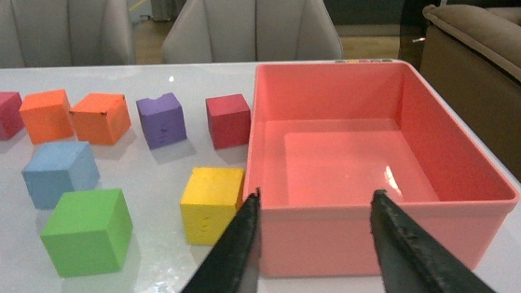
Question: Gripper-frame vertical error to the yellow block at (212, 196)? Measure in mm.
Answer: Down 199 mm

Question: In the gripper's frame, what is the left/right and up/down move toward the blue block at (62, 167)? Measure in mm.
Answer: Left 255 mm and down 202 mm

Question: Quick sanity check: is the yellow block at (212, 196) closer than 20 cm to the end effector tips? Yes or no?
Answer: No

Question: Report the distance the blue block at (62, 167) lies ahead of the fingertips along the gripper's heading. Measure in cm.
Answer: 27.2 cm

